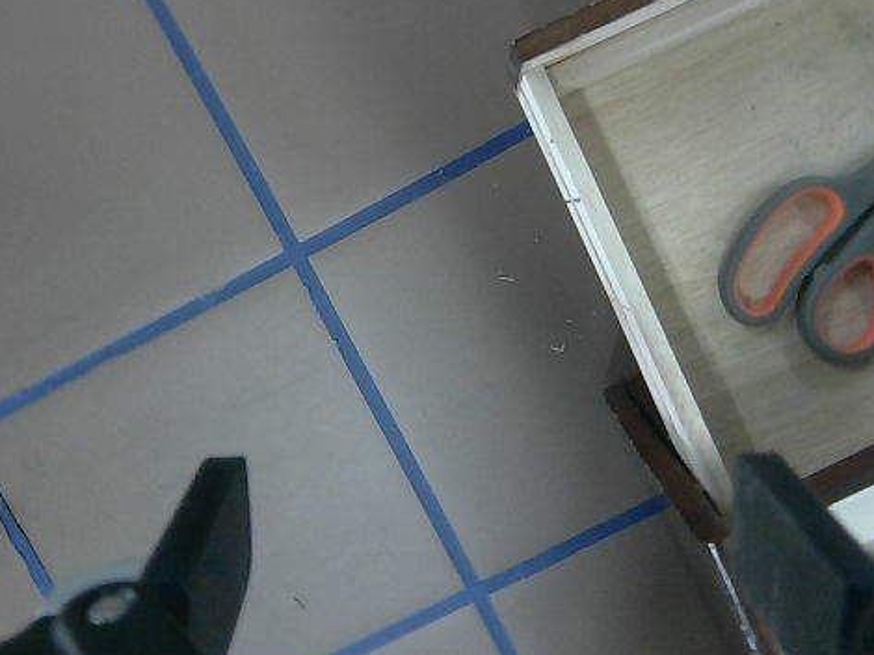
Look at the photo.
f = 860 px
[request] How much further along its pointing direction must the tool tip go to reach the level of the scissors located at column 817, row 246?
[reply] 8.6 inches in the pointing direction.
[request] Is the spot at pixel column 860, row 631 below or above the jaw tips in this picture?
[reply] The spot at pixel column 860, row 631 appears below the jaw tips in the picture.
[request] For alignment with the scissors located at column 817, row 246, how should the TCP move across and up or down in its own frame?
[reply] It's 6.4 inches to the right and 1.1 inches up in the gripper's frame.
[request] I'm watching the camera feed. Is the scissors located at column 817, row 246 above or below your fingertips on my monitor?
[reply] In the camera image, the scissors located at column 817, row 246 is above the fingertips.
